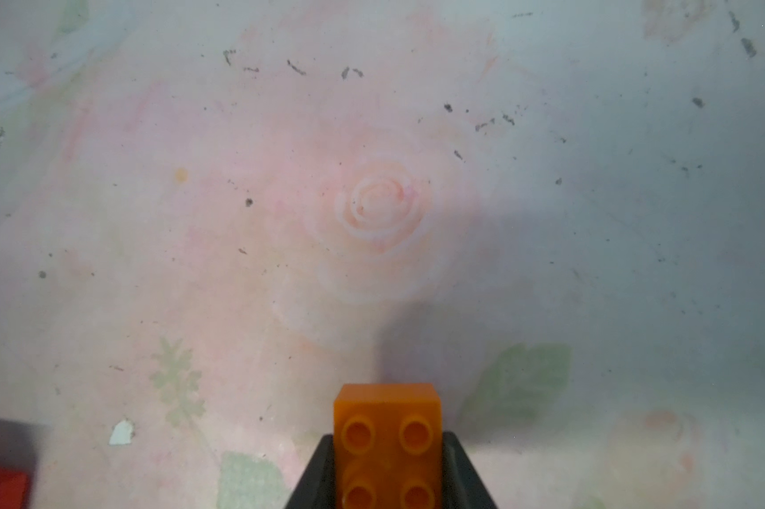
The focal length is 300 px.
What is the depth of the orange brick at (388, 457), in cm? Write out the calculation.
Real span ≈ 2.8 cm
Edge pixels: (335, 458), (441, 457)
Span in the image = √((441 - 335)² + (458 - 457)²) = 106 px
Depth = focal length × real span / span in the image = 300 × 2.8 / 106 = 7.9 cm
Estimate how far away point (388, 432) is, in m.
0.079
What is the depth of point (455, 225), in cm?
12.9
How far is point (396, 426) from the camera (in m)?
0.079
